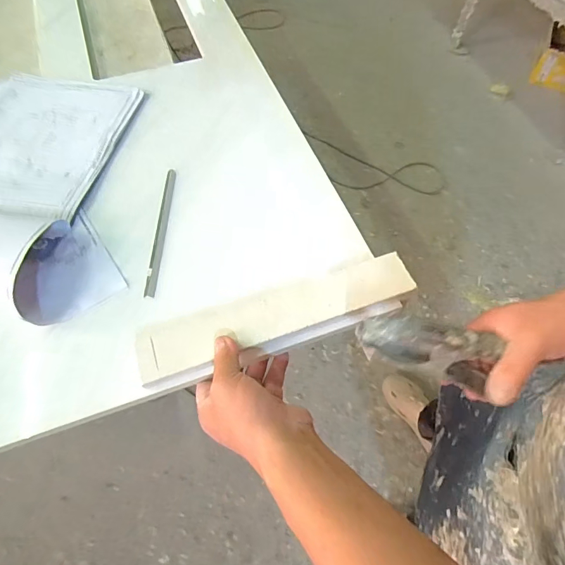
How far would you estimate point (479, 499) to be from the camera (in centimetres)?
49.8

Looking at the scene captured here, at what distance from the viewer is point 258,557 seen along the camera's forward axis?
108.9 centimetres

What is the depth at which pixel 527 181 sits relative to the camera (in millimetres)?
1814

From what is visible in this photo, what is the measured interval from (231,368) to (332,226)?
0.741 ft

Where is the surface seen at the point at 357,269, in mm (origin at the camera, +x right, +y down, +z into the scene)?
(82, -14, 440)

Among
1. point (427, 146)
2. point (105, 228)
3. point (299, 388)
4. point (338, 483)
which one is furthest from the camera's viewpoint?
point (427, 146)

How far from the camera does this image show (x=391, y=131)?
2015 millimetres

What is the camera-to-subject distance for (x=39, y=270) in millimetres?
459

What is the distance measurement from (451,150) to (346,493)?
6.487ft

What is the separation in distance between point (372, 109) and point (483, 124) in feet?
1.852

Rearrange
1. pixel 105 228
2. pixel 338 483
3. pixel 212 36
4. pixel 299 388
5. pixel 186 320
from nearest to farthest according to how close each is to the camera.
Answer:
pixel 338 483 → pixel 186 320 → pixel 105 228 → pixel 212 36 → pixel 299 388

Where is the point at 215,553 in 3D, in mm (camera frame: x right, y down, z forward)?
(-180, 725, 1071)

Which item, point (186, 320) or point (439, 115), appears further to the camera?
point (439, 115)

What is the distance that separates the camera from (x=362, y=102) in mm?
2123

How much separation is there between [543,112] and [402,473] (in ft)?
6.423

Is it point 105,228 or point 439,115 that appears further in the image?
point 439,115

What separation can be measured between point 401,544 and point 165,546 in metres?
1.049

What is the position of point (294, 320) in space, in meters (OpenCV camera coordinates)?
(0.012, 0.039, 0.411)

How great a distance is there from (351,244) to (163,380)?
0.256 metres

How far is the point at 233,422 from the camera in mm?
325

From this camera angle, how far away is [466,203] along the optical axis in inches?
68.31

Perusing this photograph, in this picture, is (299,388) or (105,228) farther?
(299,388)

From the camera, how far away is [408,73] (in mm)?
2310
